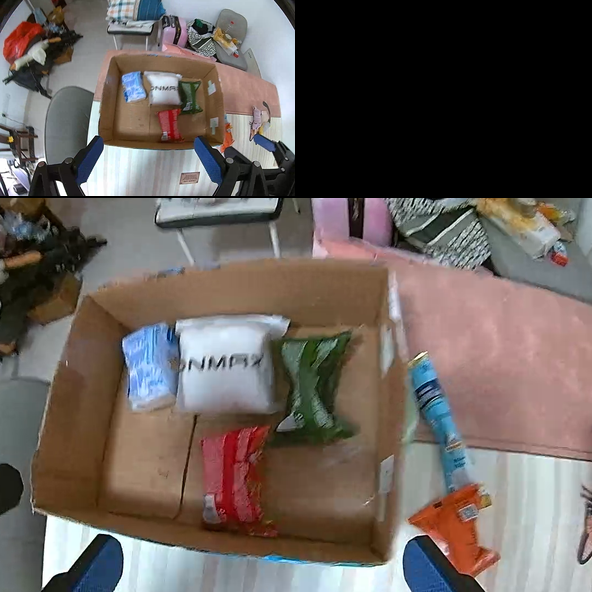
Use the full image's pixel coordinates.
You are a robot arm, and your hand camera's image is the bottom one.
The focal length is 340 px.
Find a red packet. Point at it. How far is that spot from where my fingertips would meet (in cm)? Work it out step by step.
Where the fingertips would meet: pixel (263, 534), depth ≈ 12.9 cm
Red packet: pixel (235, 480), depth ≈ 30.6 cm
Ahead = object depth - fingertip depth = 30.6 - 12.9 = 17.7 cm
Right of the fingertips ≈ -2.5 cm
Down from the fingertips ≈ -0.1 cm
Total distance = sqrt(ahead^2 + right^2 + down^2) = sqrt(17.7^2 + (-2.5)^2 + (-0.1)^2) = 17.9 cm
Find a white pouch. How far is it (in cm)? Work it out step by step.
Location: (224, 371)
Edges: (179, 366), (273, 365)
Apparent size = sqrt((273 - 179)^2 + (366 - 365)^2) = 94 px
Real size ≈ 9.6 cm
Depth = focal length * real size / apparent size = 340 * 9.6 / 94 = 34.7 cm
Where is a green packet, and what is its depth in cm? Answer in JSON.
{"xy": [314, 392], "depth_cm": 30.1}
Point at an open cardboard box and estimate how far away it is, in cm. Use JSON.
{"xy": [67, 464], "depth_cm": 33.5}
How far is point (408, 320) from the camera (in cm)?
35.4
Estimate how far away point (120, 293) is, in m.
0.34
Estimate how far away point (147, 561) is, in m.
0.36
